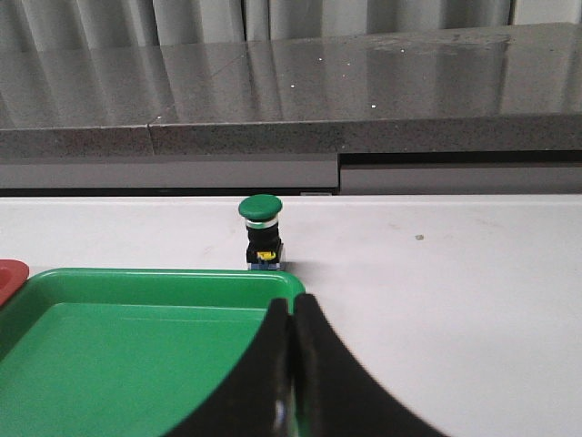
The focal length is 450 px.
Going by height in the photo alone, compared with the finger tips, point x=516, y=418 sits lower.
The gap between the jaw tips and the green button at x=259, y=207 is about 27 cm.
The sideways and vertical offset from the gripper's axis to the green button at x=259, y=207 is 3 cm to the left and 6 cm down.
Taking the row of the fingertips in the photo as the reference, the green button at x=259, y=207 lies above it.
